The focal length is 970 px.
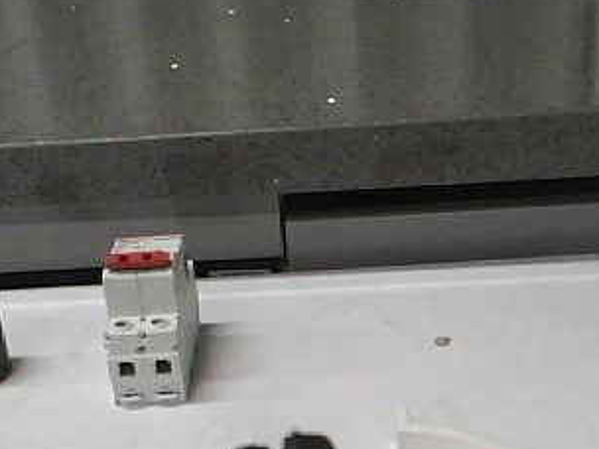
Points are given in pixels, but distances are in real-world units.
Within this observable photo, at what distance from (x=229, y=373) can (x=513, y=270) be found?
19.0 cm

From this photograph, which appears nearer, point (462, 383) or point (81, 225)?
point (462, 383)

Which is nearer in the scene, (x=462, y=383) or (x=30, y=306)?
(x=462, y=383)

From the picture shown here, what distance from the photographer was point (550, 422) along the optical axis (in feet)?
1.453

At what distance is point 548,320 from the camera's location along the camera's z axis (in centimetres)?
52.6

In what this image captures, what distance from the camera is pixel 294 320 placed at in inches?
21.47

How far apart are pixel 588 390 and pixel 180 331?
19.7cm

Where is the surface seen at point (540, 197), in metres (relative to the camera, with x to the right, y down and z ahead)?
(0.145, -0.016, 0.590)

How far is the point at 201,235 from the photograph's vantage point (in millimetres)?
594

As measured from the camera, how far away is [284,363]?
0.503 meters

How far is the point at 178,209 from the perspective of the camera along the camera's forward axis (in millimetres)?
579

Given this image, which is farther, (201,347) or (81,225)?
(81,225)

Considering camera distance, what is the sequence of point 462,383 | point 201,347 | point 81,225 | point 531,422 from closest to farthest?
point 531,422
point 462,383
point 201,347
point 81,225

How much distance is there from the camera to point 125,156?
55.2 centimetres

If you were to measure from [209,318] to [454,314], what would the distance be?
138 millimetres

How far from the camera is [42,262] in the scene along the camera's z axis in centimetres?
59.3

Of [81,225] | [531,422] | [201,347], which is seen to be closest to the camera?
[531,422]

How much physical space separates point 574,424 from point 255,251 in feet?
0.758

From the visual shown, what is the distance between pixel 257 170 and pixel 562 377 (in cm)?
20.1

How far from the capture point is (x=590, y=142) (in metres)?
0.547

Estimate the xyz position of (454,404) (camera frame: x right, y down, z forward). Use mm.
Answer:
(73, 86, 461)

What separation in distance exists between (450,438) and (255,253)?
0.739 feet

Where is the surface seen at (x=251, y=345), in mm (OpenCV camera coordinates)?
(-26, 66, 522)
